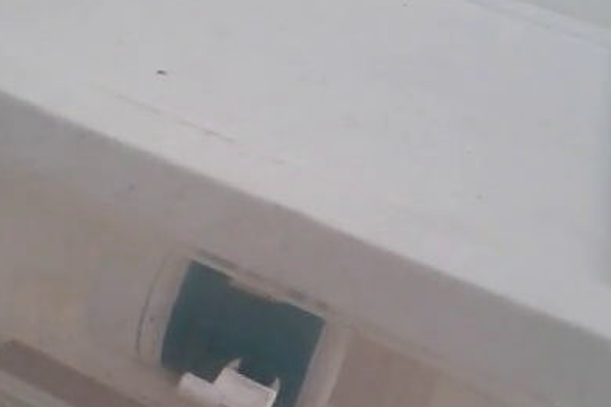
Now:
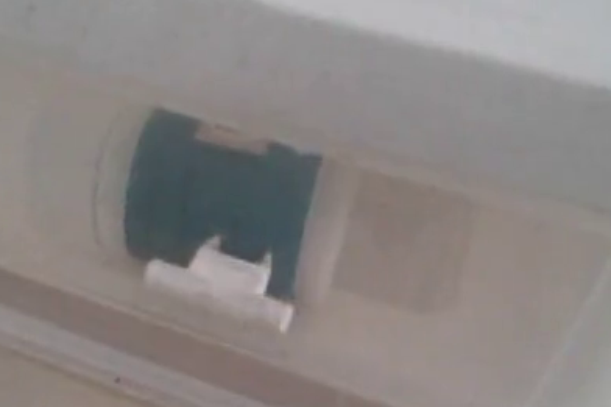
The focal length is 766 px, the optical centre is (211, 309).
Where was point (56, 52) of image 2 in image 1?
[144, 217]
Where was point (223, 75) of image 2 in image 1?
[269, 257]
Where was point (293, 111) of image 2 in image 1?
[318, 289]
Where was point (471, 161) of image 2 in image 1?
[442, 345]
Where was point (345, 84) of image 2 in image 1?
[358, 279]
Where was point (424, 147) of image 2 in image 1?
[410, 330]
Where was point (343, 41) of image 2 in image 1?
[360, 251]
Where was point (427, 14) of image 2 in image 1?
[420, 237]
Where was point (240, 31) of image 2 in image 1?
[287, 231]
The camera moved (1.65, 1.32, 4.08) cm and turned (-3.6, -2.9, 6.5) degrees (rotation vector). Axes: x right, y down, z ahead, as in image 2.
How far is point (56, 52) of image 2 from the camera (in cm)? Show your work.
In image 1: (144, 217)
Lens distortion: small
Without the rotation = (144, 217) rotated by (3.6, 2.9, -6.5) degrees = (170, 174)
Disparity in y = 174 - 52 = 122 px
Pixels from centre = 174 - 309 = -135 px
Depth = (focal length × move down - pixels from centre × move ahead) / disparity = (766 × 1.32 - (-135) × 4.08) / 122 = (1011.12 - (-550.8)) / 122 = 1561.92 / 122 = 12.8 cm
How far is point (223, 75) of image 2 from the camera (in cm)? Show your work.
In image 1: (269, 257)
Lens distortion: small
Without the rotation = (269, 257) rotated by (3.6, 2.9, -6.5) degrees = (300, 200)
Disparity in y = 200 - 75 = 125 px
Pixels from centre = 200 - 309 = -109 px
Depth = (focal length × move down - pixels from centre × move ahead) / disparity = (766 × 1.32 - (-109) × 4.08) / 125 = (1011.12 - (-444.72)) / 125 = 1455.84 / 125 = 11.6 cm
